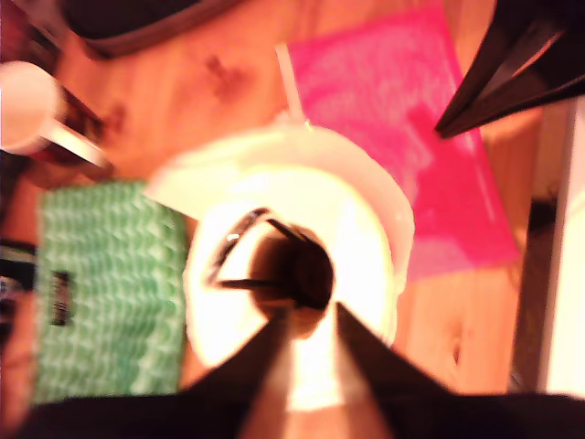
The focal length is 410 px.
From the viewpoint of this photo, the point at (507, 197) is 0.378 m away.
Of the two, the point at (390, 362) and the point at (409, 281), the one nearest the camera is the point at (390, 362).
Between the point at (47, 28) and the point at (154, 272), the more distant from the lens is the point at (47, 28).
The direct distance between the point at (390, 362) and the point at (423, 32) works out to 0.403 m.
Along the camera's viewing axis, the point at (558, 145) is 0.378 m out.
The z-distance from the camera to the point at (423, 32) is 0.413 m.
